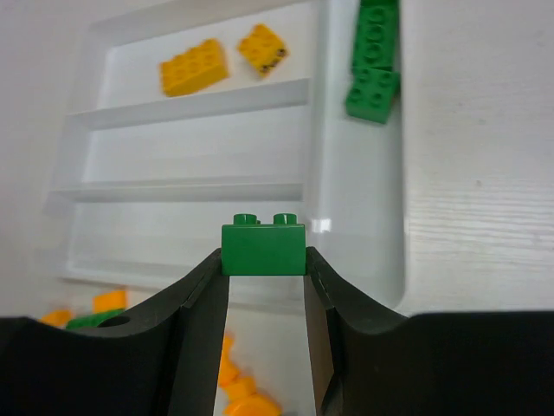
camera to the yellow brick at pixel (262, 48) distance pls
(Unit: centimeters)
From where the picture was taken, the yellow brick at pixel (262, 48) is about 28.3 centimeters away.
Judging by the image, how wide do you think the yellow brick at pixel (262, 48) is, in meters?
To grasp the yellow brick at pixel (262, 48), the gripper must open about 0.034 meters.
